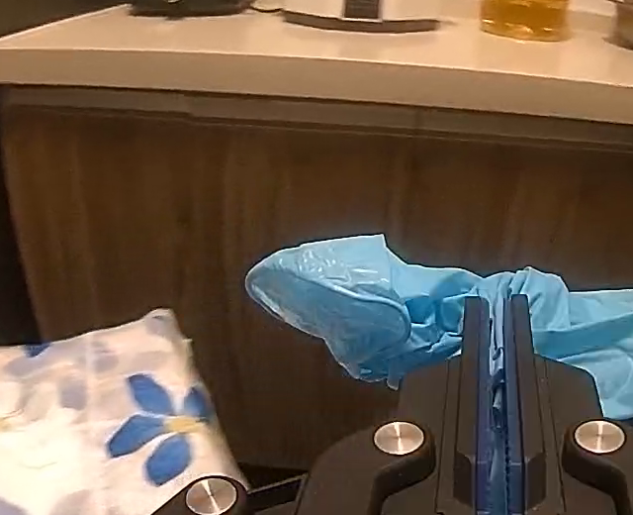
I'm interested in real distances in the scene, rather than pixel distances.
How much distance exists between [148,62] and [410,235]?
1.296 ft

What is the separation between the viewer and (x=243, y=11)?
3.498 ft

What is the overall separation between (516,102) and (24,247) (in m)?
0.751

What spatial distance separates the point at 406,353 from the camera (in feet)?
0.399

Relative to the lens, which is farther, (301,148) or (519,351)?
(301,148)

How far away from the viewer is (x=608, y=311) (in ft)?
0.376

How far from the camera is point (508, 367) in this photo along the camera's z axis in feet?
0.322

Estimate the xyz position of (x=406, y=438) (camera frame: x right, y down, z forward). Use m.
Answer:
(0.011, 0.025, 0.082)

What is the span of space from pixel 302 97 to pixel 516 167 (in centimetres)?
27.6

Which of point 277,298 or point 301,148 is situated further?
point 301,148

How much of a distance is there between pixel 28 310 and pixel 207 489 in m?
1.006

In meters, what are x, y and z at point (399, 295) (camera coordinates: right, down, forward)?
(0.016, 0.007, 0.119)

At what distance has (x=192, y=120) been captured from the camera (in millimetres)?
749

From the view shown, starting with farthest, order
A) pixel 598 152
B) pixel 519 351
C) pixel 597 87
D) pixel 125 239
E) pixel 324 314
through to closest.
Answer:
pixel 125 239
pixel 598 152
pixel 597 87
pixel 324 314
pixel 519 351

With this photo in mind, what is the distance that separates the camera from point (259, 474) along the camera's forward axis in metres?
1.025

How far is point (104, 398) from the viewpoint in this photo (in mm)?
414

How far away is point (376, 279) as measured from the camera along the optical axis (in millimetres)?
122

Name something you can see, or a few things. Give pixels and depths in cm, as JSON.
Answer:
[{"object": "blue glove", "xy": [402, 304], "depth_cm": 11.8}, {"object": "flowered tablecloth", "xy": [6, 433], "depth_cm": 37.2}]
